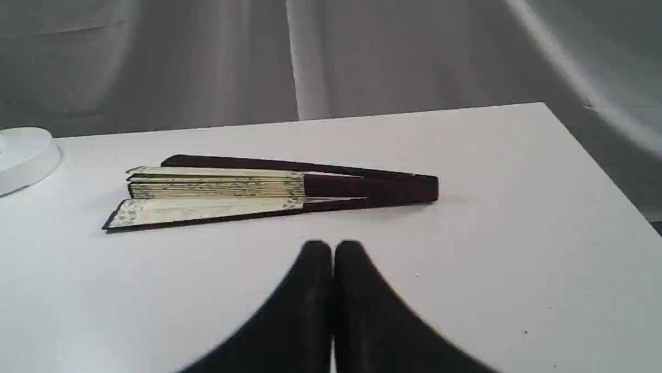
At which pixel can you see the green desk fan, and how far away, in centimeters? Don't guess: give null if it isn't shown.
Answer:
null
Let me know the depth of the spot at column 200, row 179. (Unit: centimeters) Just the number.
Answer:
53
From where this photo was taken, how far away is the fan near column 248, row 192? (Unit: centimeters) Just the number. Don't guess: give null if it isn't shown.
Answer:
52
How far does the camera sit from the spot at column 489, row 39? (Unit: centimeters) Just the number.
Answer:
133
